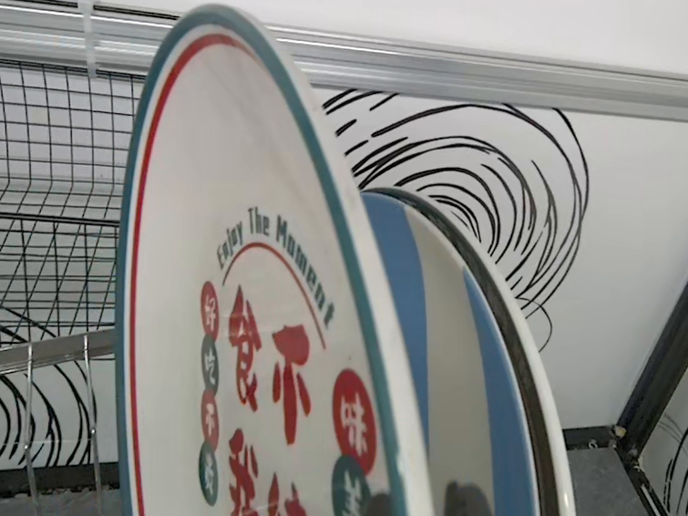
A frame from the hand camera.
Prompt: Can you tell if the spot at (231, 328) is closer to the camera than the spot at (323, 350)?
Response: Nope

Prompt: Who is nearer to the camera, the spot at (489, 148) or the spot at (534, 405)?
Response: The spot at (534, 405) is closer.

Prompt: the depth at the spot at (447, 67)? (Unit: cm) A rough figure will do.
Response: 45 cm.

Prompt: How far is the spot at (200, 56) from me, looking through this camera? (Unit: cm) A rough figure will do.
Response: Around 16 cm.

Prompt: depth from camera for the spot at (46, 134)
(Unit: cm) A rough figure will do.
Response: Its depth is about 45 cm.

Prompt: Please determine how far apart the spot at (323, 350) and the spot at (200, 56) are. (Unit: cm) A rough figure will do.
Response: Roughly 8 cm.

